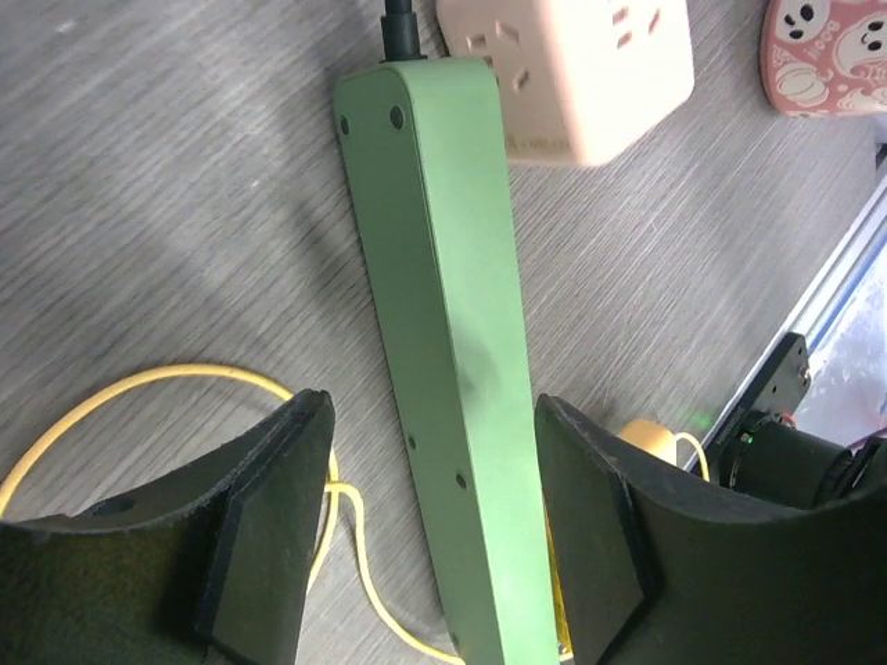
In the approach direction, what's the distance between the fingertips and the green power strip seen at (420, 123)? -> 0.043 meters.
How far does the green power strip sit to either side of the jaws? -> 0.002 meters to the left.
